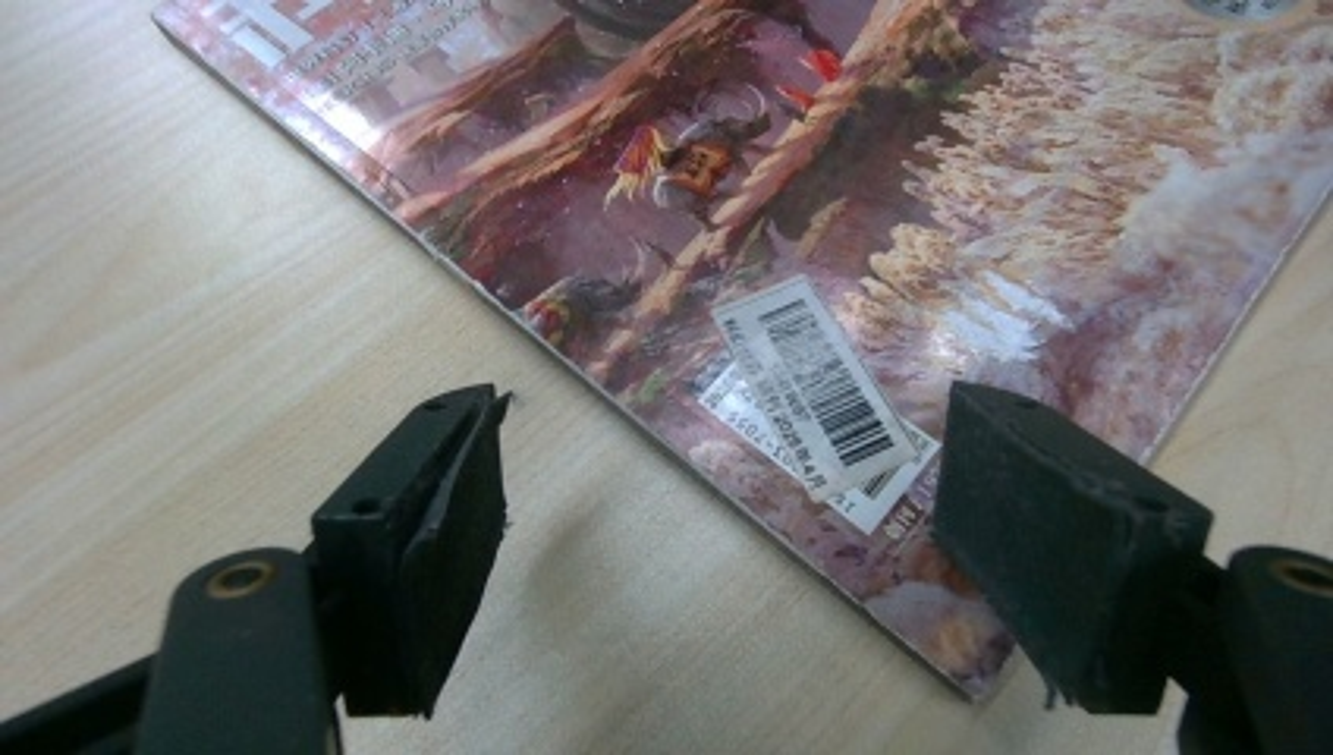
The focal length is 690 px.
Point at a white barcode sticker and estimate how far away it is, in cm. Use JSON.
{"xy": [831, 416], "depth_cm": 11.8}
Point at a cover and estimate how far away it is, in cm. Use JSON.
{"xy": [929, 193], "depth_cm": 13.5}
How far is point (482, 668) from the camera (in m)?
0.11
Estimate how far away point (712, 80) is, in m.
0.15
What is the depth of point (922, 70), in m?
0.15
